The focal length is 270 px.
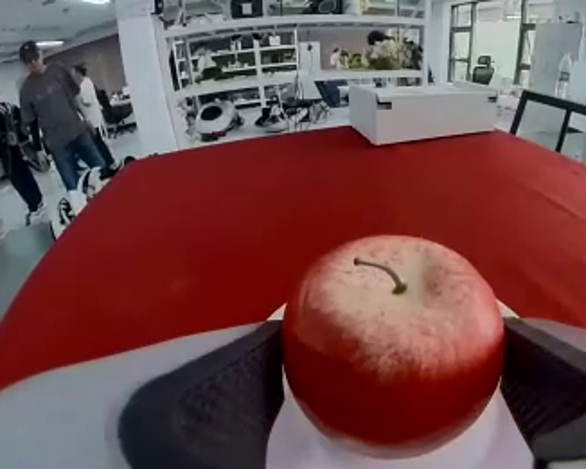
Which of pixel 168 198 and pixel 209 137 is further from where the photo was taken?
pixel 209 137

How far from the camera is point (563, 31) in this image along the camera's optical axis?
1851mm

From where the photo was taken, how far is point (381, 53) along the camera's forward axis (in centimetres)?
169.4

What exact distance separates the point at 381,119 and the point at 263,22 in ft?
5.960

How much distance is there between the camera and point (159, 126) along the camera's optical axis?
6.119 feet

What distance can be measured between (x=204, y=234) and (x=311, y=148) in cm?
22.5

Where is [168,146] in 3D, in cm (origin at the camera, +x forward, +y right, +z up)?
(195.5, -92.6, 59.6)

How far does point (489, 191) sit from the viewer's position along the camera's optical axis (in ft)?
0.768

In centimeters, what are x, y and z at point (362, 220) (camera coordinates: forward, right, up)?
(24.2, 6.1, 1.2)

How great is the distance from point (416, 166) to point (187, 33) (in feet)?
6.588

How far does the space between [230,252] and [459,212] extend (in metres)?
0.208

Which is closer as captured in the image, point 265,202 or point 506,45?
point 265,202

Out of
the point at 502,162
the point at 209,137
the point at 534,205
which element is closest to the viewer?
the point at 534,205

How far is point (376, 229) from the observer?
0.743 ft

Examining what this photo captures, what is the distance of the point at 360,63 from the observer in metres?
1.857

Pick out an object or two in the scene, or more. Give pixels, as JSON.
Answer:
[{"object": "apple", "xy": [396, 340]}]

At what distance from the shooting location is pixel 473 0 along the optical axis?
11.148 ft

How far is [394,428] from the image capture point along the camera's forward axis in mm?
59
